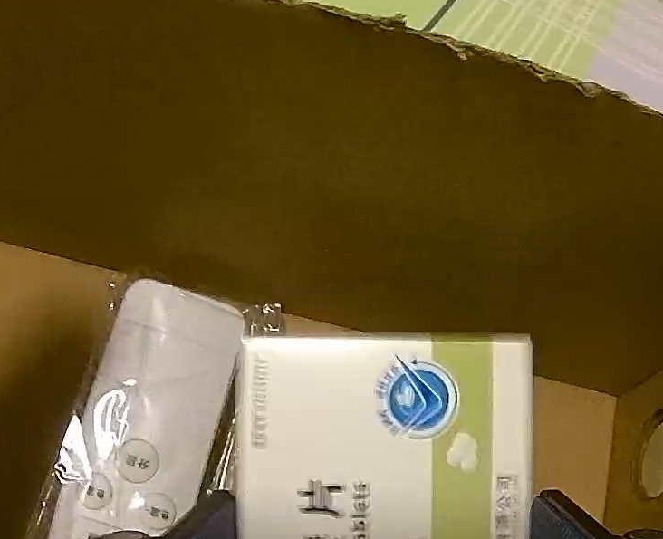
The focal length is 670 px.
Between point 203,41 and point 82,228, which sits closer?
point 203,41

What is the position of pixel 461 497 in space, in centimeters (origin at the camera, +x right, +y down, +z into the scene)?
(2.4, 4.2, 11.8)

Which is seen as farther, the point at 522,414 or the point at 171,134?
the point at 171,134

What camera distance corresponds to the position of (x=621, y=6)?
321 millimetres

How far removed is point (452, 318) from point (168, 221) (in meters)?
0.087

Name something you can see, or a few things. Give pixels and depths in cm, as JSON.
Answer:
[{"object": "cardboard box", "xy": [297, 150], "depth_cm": 14.7}, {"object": "bagged white remote", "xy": [152, 402], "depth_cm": 18.7}, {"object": "white-and-green Mecobalamin tablet box", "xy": [389, 494], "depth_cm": 11.9}]

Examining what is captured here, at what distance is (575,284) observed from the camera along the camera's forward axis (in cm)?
16.3

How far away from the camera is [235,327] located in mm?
201

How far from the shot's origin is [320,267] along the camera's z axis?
18.9cm

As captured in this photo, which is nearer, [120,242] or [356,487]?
[356,487]

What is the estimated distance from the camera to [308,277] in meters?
0.195

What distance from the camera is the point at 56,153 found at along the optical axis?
6.68 inches

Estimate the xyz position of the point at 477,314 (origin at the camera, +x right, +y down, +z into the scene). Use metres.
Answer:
(0.042, 0.013, 0.190)

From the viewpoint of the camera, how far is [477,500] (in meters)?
0.117

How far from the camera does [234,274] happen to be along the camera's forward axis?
205 mm

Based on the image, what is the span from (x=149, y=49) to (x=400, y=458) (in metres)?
0.094

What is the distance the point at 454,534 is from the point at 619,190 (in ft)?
0.248

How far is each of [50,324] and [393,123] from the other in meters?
0.143
